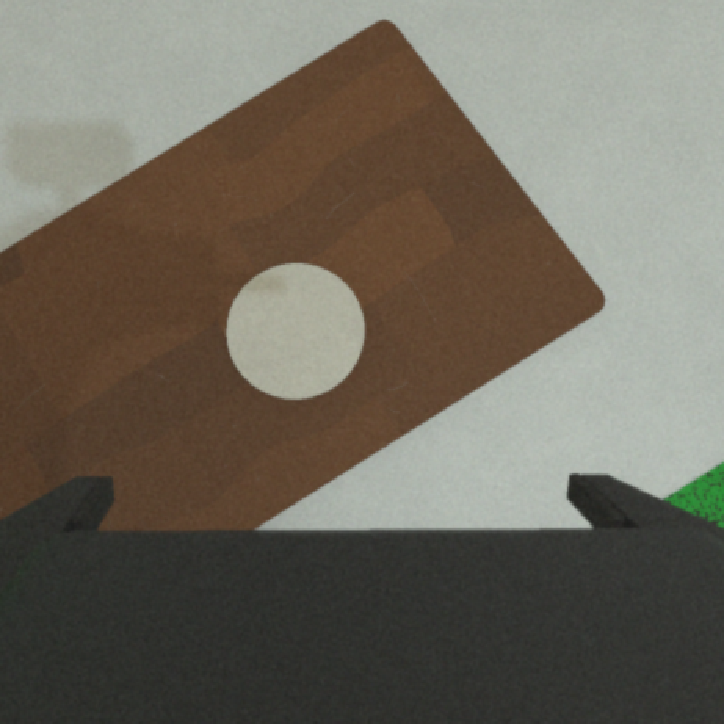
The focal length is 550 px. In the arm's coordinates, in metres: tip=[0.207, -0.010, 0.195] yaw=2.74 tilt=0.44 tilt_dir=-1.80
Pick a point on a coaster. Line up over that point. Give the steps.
Coaster: pixel (295, 331)
Spot straight below the gripper: (339, 459)
Offset right in the picture ~ -0.029 m
Offset up in the picture ~ 0.086 m
Picture right, in the arm's axes = (cos(yaw), sin(yaw)) = (cos(2.74), sin(2.74)) = (-0.920, 0.391)
Picture up, in the arm's axes = (-sin(yaw), cos(yaw)) = (-0.391, -0.920)
Move = offset right * picture right + offset up * picture up = -0.029 * (-0.920, 0.391) + 0.086 * (-0.391, -0.920) = (-0.007, -0.090) m
New position = tip + move = (0.207, -0.010) + (-0.007, -0.090) = (0.200, -0.100) m
Distance to move = sqrt((-0.007)**2 + (-0.090)**2) = 0.090 m
Lined up before the move (within 0.02 m)? 0.090 >= 0.02, so no
